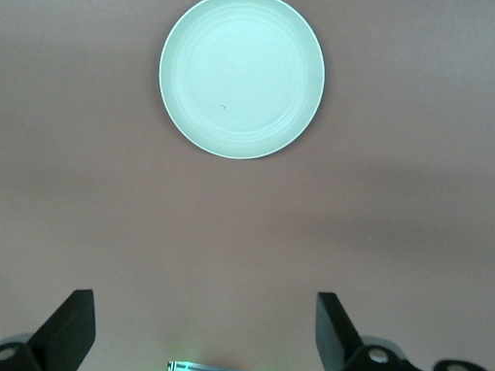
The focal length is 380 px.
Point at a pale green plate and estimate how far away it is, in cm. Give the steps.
Pixel: (243, 64)
Edge pixels: (159, 74), (324, 74)
Apparent span = 324 − 159 = 165 px
True span ≈ 22.9 cm
Depth = focal length × true span ÷ apparent span = 380 × 22.9 ÷ 165 = 52.7 cm
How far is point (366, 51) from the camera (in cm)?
51.7
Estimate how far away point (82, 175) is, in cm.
59.1
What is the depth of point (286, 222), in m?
0.59
